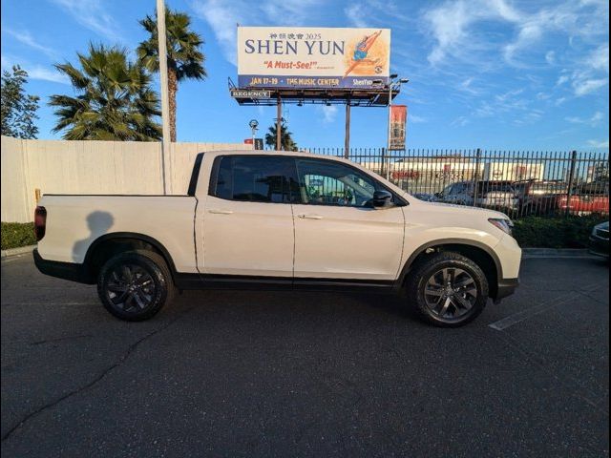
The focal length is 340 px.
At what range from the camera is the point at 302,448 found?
207cm

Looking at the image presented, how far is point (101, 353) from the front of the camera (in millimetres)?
3117

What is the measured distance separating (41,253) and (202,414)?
2862 millimetres

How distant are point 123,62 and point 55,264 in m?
11.6

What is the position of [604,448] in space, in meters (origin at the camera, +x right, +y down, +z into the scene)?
(1.83, 1.35, 2.09)

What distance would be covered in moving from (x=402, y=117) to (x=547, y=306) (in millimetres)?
15863

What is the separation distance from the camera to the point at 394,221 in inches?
143

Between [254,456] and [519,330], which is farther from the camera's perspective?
[519,330]

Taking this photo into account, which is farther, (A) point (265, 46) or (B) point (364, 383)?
(A) point (265, 46)

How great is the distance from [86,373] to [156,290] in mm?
1079

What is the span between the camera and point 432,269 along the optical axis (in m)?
3.68

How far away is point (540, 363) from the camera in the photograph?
122 inches

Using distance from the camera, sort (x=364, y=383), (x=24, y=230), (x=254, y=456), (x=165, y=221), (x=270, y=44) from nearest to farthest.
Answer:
(x=254, y=456) → (x=364, y=383) → (x=165, y=221) → (x=24, y=230) → (x=270, y=44)

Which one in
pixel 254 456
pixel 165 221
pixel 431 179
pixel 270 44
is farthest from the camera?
pixel 270 44

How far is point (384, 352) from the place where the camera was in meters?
3.22

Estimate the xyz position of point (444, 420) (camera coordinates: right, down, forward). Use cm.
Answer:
(95, 130, 233)

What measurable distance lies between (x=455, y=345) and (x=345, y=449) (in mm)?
1815

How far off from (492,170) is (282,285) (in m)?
9.11

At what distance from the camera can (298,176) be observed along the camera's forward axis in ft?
12.5

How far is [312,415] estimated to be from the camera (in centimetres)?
235

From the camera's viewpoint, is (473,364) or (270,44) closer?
(473,364)

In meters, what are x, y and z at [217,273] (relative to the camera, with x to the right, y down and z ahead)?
(-0.96, 0.48, 3.72)

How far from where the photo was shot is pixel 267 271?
369cm
